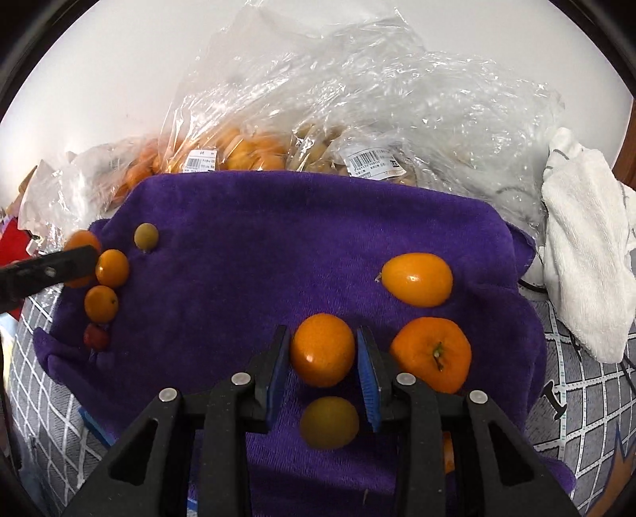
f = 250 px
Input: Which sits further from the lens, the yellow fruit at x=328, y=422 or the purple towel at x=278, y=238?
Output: the purple towel
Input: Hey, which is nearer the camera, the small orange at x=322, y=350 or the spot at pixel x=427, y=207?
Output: the small orange at x=322, y=350
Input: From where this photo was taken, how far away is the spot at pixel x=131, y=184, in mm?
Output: approx. 235 millimetres
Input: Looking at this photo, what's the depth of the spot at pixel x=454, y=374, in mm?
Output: approx. 88 millimetres
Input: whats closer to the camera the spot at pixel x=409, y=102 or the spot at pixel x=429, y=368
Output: the spot at pixel x=429, y=368
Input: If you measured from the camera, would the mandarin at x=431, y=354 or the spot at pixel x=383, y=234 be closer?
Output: the mandarin at x=431, y=354
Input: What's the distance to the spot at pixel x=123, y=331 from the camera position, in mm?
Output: approx. 138 millimetres
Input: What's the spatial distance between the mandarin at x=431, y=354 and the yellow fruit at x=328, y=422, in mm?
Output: approx. 52 millimetres
